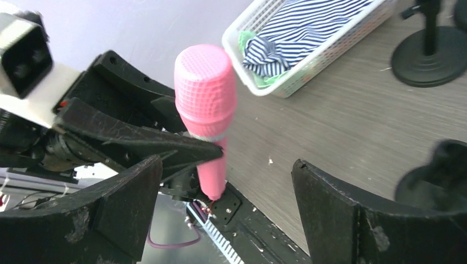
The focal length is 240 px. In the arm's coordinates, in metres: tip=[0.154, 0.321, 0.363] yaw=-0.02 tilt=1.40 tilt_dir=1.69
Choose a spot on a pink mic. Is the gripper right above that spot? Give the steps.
Pink mic: at (205, 75)
Spot straight below the gripper: (353, 221)
Error right in the picture ≈ 0.010 m, ignoring height (the point only appears left of the landing spot because of the viewpoint)
Error up in the picture ≈ 0.043 m
Picture right, in the arm's axes = (cos(yaw), sin(yaw)) = (cos(-0.02), sin(-0.02)) = (1.000, -0.020)
Picture up, in the arm's axes = (-sin(yaw), cos(yaw)) = (0.020, 1.000)
Move = error right × picture right + error up × picture up = 0.010 × (1.000, -0.020) + 0.043 × (0.020, 1.000) = (0.011, 0.043) m
Target = tip + move = (0.154, 0.321) + (0.011, 0.043) = (0.165, 0.364) m
Length of the move = √(0.011² + 0.043²) = 0.044 m
Lined up (within 0.02 m)? 0.044 ≥ 0.02, so no
